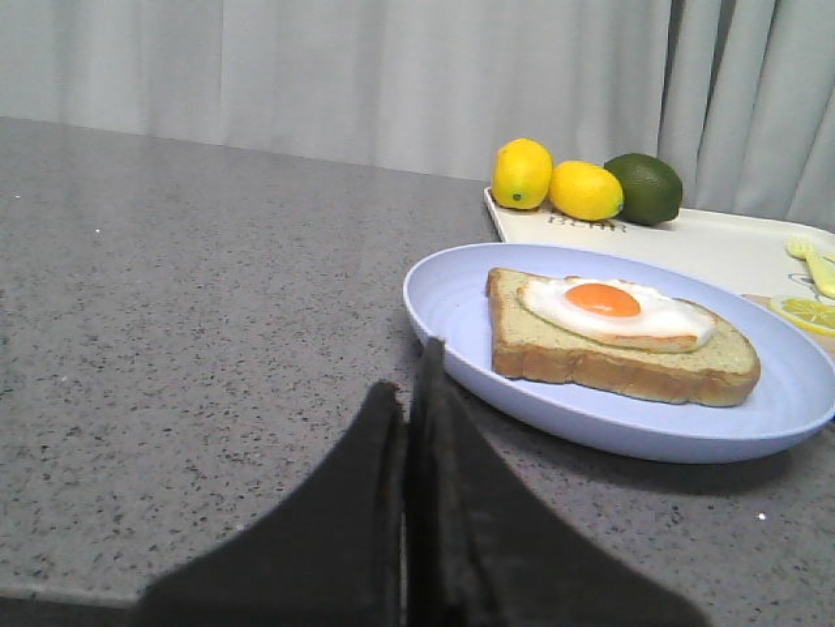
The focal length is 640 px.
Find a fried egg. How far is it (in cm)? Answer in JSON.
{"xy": [613, 333], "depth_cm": 32.6}
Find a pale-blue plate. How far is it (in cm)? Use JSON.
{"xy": [450, 307], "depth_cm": 38.2}
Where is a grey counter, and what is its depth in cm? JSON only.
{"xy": [197, 301], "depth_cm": 37.1}
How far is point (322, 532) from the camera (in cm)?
6.9
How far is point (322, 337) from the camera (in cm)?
35.0
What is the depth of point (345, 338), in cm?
35.1
